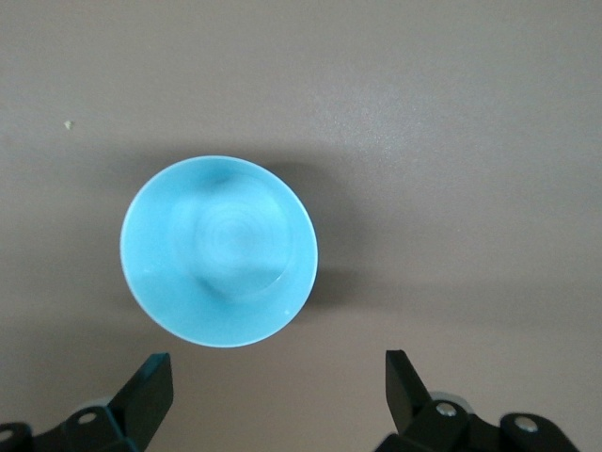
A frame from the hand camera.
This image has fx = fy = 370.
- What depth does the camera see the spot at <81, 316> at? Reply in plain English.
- The camera is 27.8 cm from the spot at <81, 316>.
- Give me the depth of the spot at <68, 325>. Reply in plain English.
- Depth: 28.0 cm.
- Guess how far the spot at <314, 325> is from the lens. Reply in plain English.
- It's 27.4 cm away.
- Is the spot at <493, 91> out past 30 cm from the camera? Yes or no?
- no
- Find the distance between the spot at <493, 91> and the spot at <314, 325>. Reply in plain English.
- Around 20.5 cm.
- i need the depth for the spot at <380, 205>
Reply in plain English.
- I'd estimate 25.6 cm.
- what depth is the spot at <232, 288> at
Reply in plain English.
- I'd estimate 26.8 cm.
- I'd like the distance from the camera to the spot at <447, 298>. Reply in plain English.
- About 26.7 cm.
